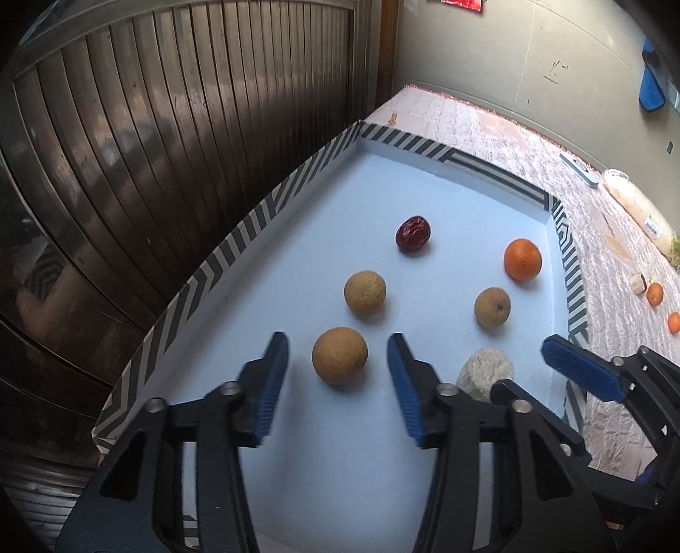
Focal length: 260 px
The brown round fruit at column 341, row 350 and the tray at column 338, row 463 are 5.9 cm apart.
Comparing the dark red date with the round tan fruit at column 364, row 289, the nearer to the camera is the round tan fruit.
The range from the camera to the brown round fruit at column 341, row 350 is 11.3 cm.
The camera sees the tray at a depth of 10.4 cm.
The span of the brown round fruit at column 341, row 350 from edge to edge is 2.6 cm.
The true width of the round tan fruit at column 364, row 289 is 2.3 cm.
